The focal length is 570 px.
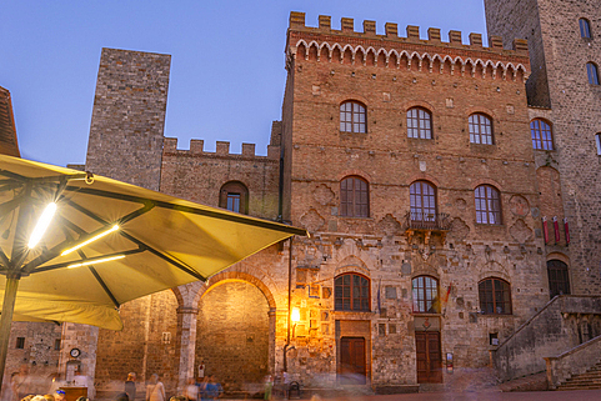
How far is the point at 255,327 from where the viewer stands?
22.7 meters

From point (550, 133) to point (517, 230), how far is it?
197 inches

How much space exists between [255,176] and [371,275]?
6.73 meters

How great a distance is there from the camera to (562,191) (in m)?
23.3

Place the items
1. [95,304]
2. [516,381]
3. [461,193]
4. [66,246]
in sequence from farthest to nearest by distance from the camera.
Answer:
[461,193] → [516,381] → [95,304] → [66,246]

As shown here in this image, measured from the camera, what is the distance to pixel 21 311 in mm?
6425

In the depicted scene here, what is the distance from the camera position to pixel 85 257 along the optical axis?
4.89m

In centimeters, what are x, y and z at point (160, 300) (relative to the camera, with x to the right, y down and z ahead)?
(-498, 360, 2087)

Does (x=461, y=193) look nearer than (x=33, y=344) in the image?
No

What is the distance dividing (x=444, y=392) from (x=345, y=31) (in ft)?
48.0

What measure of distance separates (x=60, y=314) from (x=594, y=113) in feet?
80.3

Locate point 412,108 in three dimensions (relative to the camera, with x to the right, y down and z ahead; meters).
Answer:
(4.74, -3.85, 23.62)

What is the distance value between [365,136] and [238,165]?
18.3ft

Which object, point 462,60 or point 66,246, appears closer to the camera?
point 66,246

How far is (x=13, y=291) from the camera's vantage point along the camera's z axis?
3929 millimetres

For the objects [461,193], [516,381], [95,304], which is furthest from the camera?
[461,193]

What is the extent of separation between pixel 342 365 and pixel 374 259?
4.06m

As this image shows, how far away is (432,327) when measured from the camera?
21.1 meters

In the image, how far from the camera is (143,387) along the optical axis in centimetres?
1996

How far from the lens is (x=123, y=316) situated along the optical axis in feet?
67.5

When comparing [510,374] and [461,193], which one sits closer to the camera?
[510,374]

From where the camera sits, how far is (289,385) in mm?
19110

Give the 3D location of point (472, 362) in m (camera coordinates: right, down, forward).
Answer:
(6.34, 5.94, 20.49)
